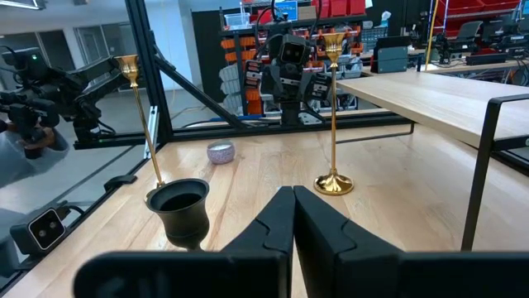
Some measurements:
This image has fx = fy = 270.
Input: How far must the end effector travel sideways and vertically to aim directly at the black holder at 178,213? (in cm)
Output: 5.2 to the left, 1.7 down
Input: How far in front of the tool tip does the black holder at 178,213 sit along the gripper's axis, ignoring sideways offset? (in cm) Number only.
Output: 1.3
